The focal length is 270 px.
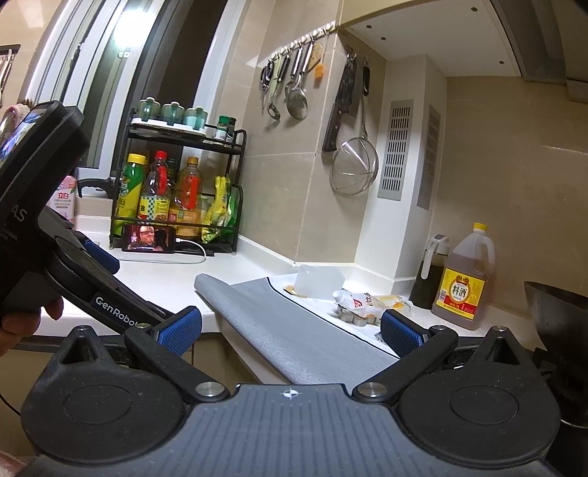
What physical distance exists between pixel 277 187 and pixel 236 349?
0.487 m

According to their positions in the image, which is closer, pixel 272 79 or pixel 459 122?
pixel 459 122

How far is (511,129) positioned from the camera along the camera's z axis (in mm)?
550

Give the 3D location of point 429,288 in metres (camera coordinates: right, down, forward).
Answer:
(0.361, 0.118, 0.668)

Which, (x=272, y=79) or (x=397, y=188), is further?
(x=272, y=79)

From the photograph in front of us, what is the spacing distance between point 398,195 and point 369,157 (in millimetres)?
131

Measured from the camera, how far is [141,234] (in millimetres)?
706

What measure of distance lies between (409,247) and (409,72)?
0.527 metres

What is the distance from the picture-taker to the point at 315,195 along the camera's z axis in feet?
2.232

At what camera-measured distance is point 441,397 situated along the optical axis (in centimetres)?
4.9

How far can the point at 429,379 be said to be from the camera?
0.184 ft

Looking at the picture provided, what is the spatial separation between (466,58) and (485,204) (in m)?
0.435

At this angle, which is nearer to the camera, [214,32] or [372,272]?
[372,272]

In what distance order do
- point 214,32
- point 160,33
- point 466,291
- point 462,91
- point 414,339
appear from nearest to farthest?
point 414,339 → point 466,291 → point 462,91 → point 160,33 → point 214,32

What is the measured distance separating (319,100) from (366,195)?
12.03 inches

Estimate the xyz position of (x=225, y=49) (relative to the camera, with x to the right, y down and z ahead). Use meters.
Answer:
(-0.282, -0.811, 0.917)

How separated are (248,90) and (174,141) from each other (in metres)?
0.398

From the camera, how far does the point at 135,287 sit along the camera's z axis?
1.561 feet

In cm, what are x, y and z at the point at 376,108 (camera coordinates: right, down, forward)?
(24.4, -40.3, 72.3)

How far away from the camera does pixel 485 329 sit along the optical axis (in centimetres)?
55.5

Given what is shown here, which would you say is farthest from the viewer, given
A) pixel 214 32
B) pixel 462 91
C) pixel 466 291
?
pixel 214 32

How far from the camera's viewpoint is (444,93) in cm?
69.2

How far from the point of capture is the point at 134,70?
0.777m
